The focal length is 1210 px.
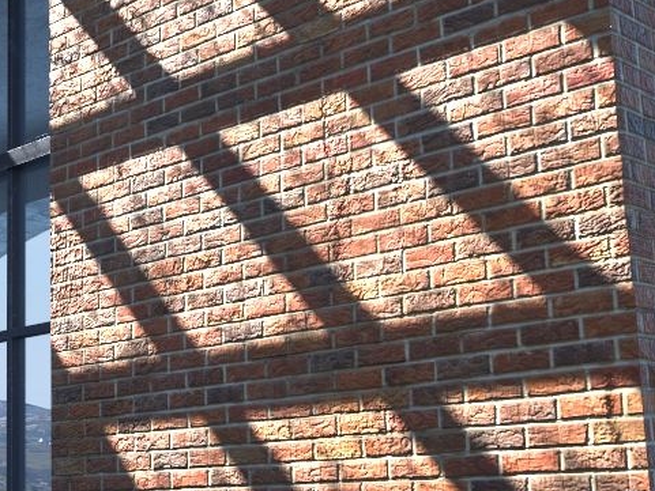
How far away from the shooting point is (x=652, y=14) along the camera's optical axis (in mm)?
3345

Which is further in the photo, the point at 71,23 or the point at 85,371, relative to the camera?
the point at 71,23

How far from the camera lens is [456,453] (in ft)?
10.8

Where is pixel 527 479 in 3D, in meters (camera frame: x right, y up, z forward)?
(0.52, -0.61, 3.13)

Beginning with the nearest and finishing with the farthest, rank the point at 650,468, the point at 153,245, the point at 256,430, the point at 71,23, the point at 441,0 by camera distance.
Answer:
the point at 650,468 → the point at 441,0 → the point at 256,430 → the point at 153,245 → the point at 71,23

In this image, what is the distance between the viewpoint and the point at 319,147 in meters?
3.77

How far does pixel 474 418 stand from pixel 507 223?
536 millimetres

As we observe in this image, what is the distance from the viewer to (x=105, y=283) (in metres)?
4.41

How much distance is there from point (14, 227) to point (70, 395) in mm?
1435

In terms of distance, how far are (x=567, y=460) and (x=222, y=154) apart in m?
1.63

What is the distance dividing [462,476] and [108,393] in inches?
61.7

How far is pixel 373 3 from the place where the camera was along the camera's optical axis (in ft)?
12.1

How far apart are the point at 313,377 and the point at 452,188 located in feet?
2.42

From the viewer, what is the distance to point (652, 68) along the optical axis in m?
3.29

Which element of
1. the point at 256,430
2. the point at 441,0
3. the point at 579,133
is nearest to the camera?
the point at 579,133

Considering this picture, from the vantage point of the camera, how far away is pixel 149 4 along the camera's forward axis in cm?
443

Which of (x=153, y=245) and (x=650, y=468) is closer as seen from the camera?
(x=650, y=468)

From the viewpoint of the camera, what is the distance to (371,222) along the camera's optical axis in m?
3.60

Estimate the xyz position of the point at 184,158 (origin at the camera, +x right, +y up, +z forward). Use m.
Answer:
(-0.50, 0.30, 4.19)

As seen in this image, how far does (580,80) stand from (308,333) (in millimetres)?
1141

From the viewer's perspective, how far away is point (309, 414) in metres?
3.67

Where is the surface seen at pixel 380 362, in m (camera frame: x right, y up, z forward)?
(0.15, -0.34, 3.51)

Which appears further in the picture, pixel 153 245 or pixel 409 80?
pixel 153 245
